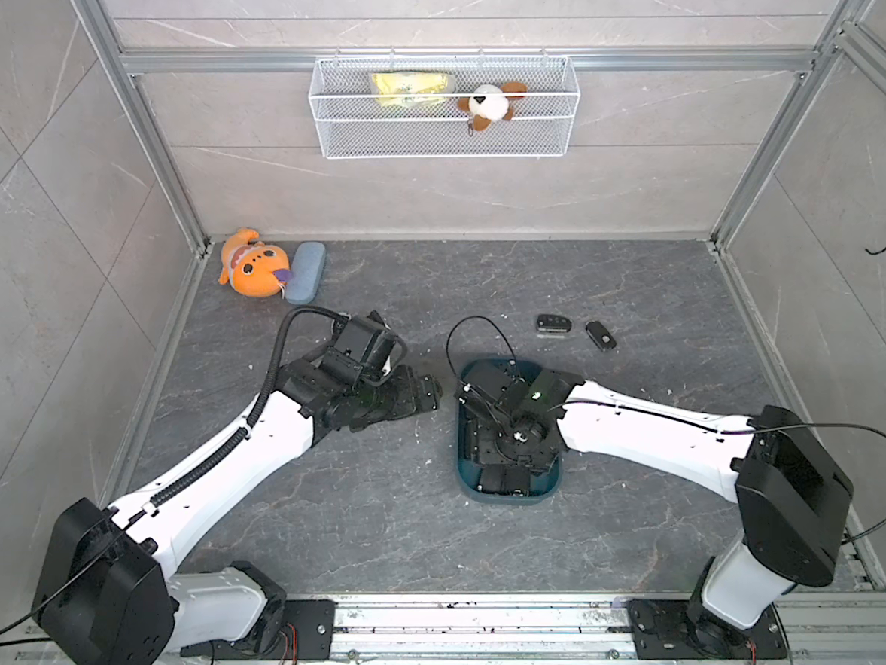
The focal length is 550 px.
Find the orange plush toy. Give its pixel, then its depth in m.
(251, 266), 1.070 m
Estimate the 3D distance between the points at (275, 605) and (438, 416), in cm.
39.0
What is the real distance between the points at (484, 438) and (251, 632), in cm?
36.4
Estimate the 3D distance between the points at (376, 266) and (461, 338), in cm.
25.8
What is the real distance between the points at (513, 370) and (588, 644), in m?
0.378
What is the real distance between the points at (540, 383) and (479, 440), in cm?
18.4
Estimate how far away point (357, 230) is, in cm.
127.4
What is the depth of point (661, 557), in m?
0.814
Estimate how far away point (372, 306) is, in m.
1.114
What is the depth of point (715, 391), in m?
0.992
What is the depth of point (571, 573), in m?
0.802
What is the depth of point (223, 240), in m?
1.179
